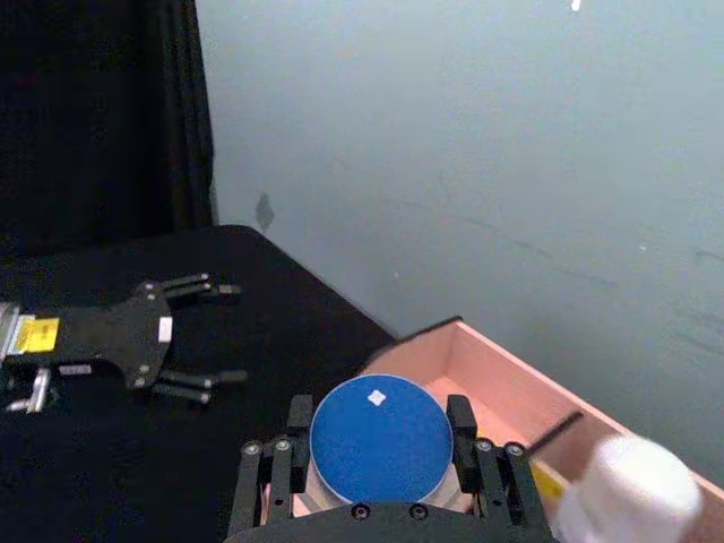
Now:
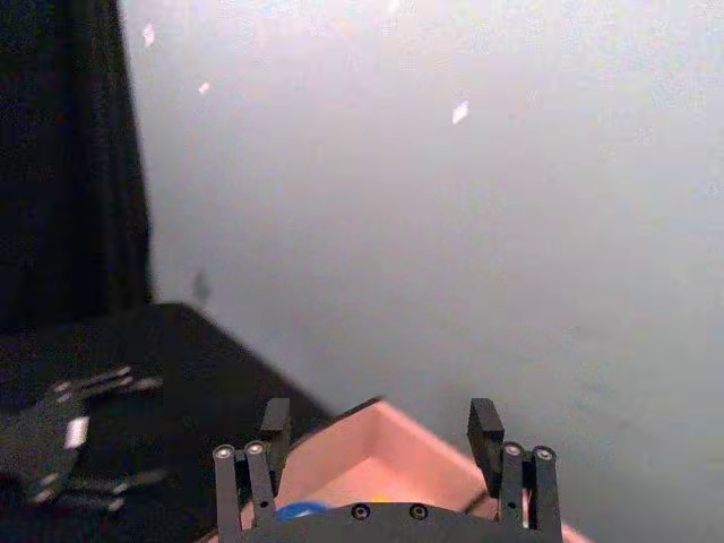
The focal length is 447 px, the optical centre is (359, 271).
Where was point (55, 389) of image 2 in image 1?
[145, 287]
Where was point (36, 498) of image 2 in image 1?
[135, 384]
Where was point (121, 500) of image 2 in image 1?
[210, 394]
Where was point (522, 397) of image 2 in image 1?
[613, 326]
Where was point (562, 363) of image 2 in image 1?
[668, 291]
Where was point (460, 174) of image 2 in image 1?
[568, 77]
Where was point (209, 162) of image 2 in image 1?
[276, 77]
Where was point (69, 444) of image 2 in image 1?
[159, 339]
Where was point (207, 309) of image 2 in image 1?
[269, 232]
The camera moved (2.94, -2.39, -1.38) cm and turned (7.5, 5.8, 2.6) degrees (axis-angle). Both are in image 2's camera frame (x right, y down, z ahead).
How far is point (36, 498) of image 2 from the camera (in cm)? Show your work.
Match in image 1: (135, 384)
Lens distortion: small
With the camera's turn undone = (135, 384) rotated by (-7.5, -5.8, -2.6) degrees = (70, 470)
Disparity in x = 70 - 36 = 34 px
Pixels from centre = 70 - 359 = -289 px
Depth = (focal length * move right - pixels from centre * move ahead) / disparity = (447 * 2.94 - (-289) * (-1.38)) / 34 = (1314.18 - 398.82) / 34 = 915.36 / 34 = 26.9 cm
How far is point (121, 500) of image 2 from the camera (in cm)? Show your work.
Match in image 1: (210, 394)
Lens distortion: small
With the camera's turn undone = (210, 394) rotated by (-7.5, -5.8, -2.6) degrees = (157, 475)
Disparity in x = 157 - 121 = 36 px
Pixels from centre = 157 - 359 = -202 px
Depth = (focal length * move right - pixels from centre * move ahead) / disparity = (447 * 2.94 - (-202) * (-1.38)) / 36 = (1314.18 - 278.76) / 36 = 1035.42 / 36 = 28.8 cm
